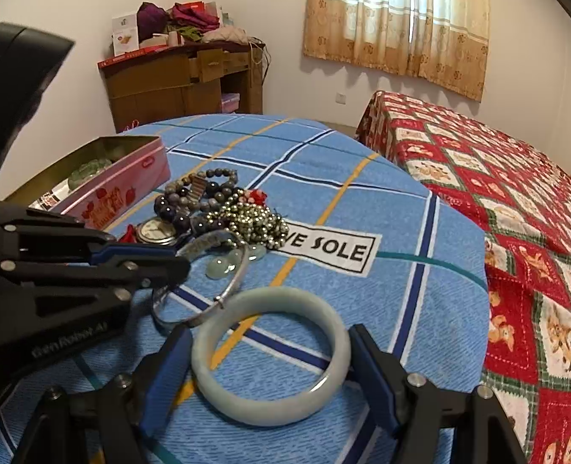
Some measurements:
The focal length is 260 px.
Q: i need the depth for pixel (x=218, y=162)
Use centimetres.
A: The camera is 27.6 centimetres from pixel (x=218, y=162).
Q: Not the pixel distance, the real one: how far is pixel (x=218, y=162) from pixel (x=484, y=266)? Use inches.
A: Approximately 10.5 inches.
